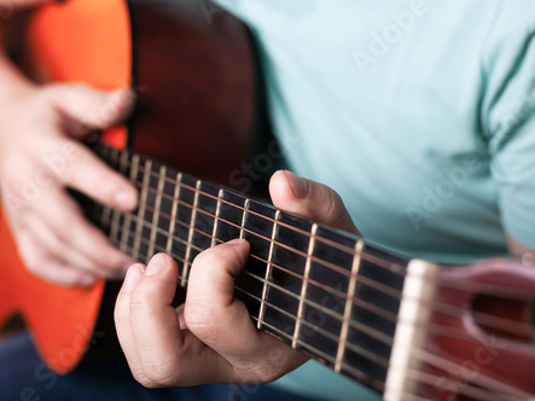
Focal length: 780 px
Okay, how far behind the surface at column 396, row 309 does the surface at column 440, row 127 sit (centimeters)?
13.7
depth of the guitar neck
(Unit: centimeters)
37.1
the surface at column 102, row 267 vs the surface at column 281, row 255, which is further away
surface at column 102, row 267
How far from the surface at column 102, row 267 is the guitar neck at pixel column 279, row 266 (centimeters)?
19.8
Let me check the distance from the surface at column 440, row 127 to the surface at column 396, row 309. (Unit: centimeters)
17.1
